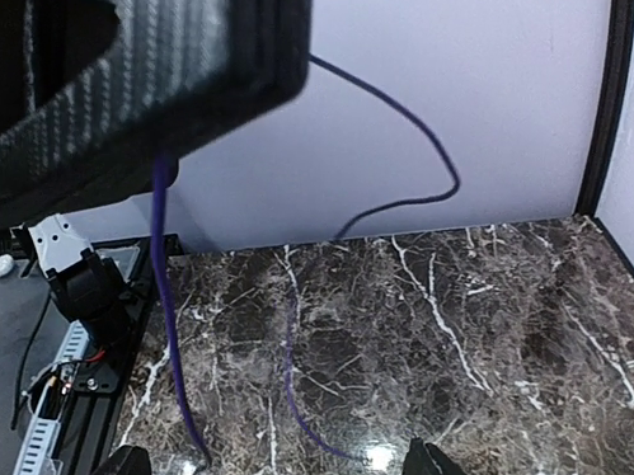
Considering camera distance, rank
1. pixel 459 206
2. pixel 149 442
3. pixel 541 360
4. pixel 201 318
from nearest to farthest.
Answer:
1. pixel 149 442
2. pixel 541 360
3. pixel 201 318
4. pixel 459 206

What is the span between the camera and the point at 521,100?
57.7 centimetres

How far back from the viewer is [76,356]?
513mm

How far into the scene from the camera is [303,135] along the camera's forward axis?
0.60m

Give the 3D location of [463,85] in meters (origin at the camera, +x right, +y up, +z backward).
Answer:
(0.207, 0.211, -0.563)

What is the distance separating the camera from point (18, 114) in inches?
2.57

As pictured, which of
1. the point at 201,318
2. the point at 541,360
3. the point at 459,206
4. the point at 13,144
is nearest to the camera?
the point at 13,144

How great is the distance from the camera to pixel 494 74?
1.811ft

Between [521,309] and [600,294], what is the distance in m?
0.13

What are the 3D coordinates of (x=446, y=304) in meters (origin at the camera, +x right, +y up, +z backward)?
(0.167, -0.084, -0.538)

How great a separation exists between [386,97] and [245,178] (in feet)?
0.78

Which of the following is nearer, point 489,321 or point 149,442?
point 149,442

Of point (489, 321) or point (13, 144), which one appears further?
point (489, 321)

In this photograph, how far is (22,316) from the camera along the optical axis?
58.4cm

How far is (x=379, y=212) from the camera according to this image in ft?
2.27

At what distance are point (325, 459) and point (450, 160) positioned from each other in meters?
0.46

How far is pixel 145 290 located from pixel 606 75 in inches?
30.30

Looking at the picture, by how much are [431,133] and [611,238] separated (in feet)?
1.17

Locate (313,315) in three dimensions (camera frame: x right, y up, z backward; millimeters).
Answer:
(-4, -99, -547)

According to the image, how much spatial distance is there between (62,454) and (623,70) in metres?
0.91

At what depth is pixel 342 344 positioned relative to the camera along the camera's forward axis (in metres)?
0.51

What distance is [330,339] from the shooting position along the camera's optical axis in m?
0.51
